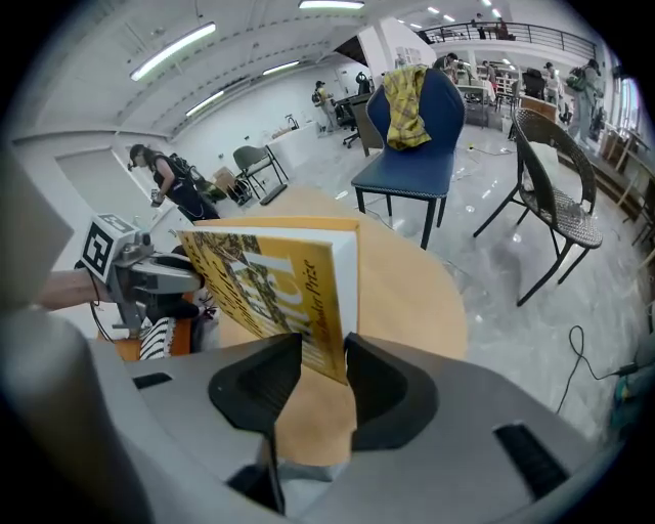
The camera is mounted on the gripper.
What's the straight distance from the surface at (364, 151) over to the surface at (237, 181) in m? roughly 2.04 m
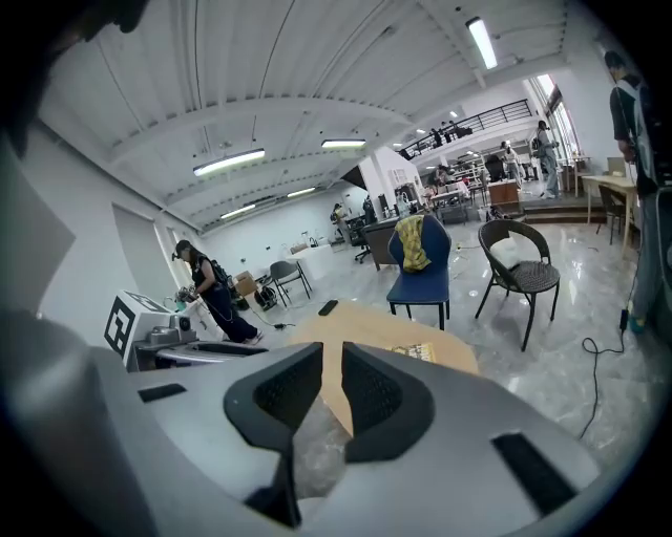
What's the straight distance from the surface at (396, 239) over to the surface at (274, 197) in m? roughly 5.05 m
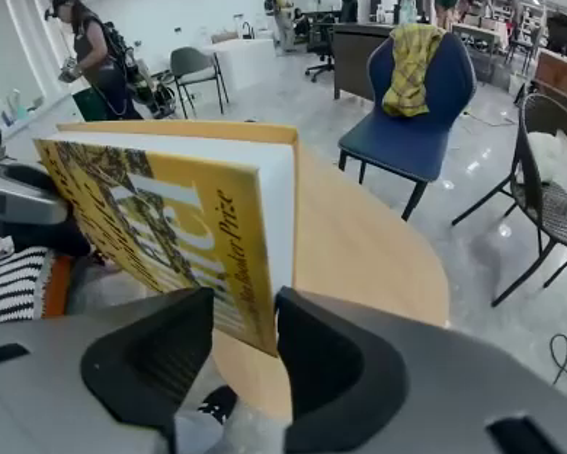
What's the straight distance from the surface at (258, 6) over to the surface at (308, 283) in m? roughly 6.50 m
